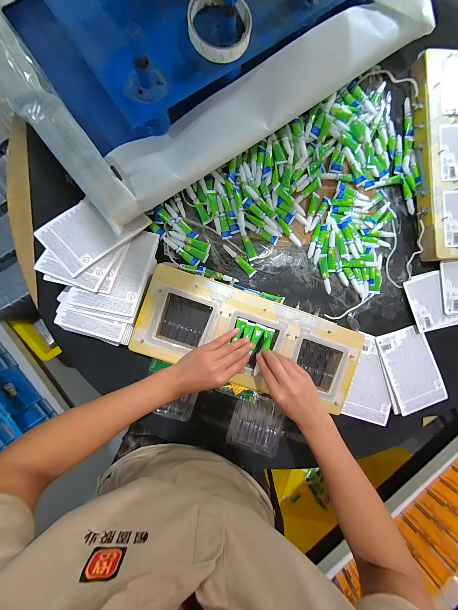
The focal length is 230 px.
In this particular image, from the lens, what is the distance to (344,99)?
462mm

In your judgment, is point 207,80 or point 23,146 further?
point 23,146

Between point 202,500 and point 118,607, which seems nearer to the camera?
point 118,607

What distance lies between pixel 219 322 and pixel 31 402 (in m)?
0.540

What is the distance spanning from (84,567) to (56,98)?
56.0 centimetres

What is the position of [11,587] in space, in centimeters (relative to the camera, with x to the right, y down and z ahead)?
(-14.2, 18.5, 14.8)

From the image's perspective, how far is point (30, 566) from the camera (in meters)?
0.161

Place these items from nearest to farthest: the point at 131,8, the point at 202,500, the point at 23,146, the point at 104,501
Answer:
the point at 104,501, the point at 202,500, the point at 131,8, the point at 23,146

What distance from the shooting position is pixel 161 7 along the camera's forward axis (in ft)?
1.049

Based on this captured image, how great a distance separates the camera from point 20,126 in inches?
16.49

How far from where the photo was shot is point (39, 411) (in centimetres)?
56.4

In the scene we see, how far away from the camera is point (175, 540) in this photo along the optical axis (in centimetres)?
21.7

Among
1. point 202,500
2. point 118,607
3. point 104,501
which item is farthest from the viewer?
point 202,500

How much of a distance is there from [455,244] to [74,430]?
0.749 meters

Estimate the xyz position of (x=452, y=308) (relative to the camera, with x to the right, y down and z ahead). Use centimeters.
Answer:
(47.8, 0.7, 48.1)

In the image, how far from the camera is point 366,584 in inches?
11.80

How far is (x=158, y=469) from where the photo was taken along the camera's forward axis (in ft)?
1.236

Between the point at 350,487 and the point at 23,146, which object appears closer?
the point at 350,487

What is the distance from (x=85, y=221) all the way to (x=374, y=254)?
57.3 centimetres

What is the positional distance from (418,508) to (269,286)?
57.3 centimetres

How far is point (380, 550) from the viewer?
29.3 cm

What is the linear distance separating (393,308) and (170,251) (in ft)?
1.601

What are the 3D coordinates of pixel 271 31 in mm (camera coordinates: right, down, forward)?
(61, -392, 323)
